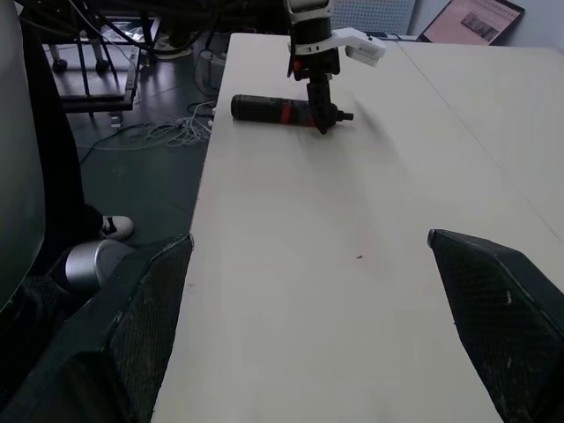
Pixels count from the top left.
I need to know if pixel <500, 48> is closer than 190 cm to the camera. yes
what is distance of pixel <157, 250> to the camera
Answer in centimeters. 8.1 cm
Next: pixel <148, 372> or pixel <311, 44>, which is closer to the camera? pixel <148, 372>
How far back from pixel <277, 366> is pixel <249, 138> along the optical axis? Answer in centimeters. 20.2 cm
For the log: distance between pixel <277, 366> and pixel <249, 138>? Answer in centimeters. 28.7 cm
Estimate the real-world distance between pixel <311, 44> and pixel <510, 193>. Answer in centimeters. 29.0 cm
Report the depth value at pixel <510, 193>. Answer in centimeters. 39.7 cm
